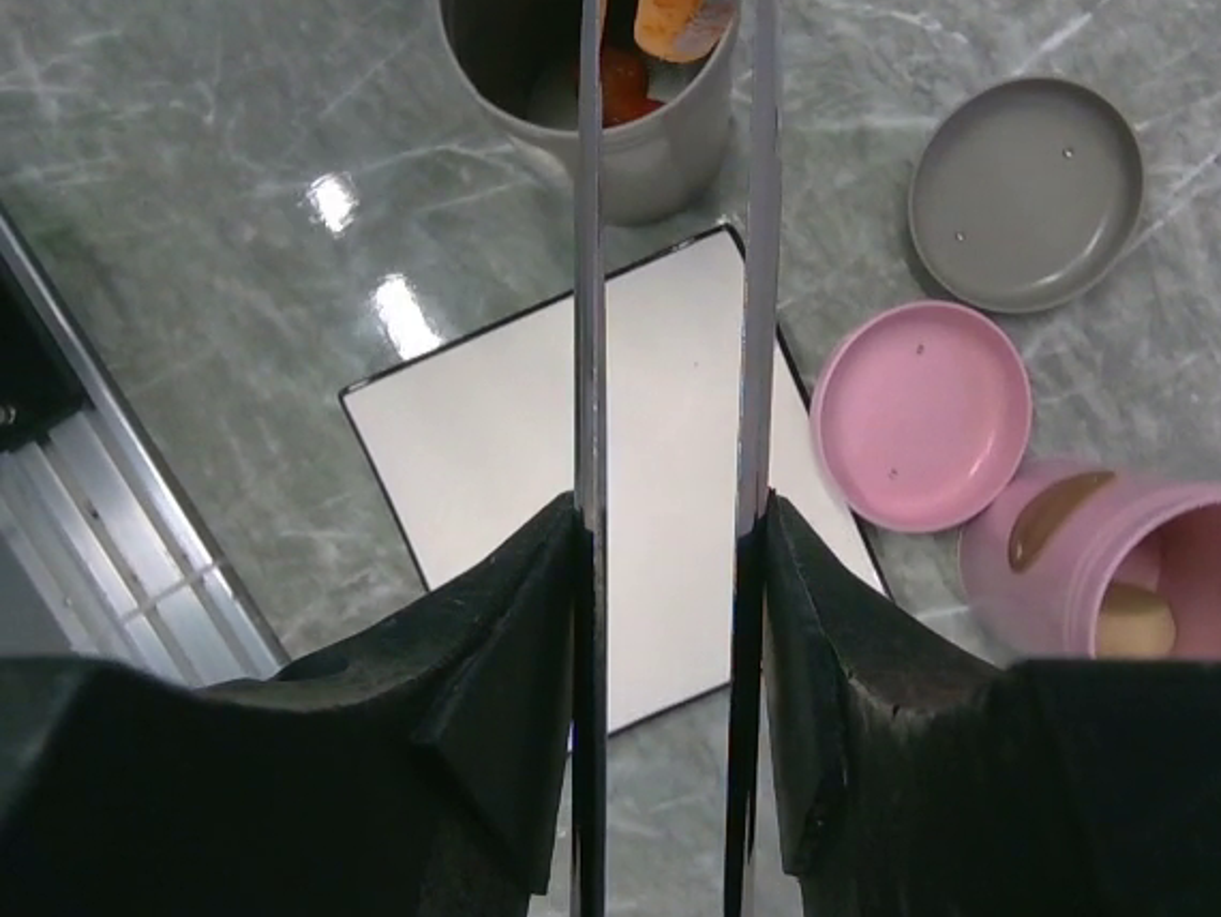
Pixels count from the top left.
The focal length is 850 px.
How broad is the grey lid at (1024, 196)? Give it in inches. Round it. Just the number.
4
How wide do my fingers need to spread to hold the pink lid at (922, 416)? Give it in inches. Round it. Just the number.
4
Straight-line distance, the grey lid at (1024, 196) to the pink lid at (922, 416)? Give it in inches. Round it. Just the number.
5
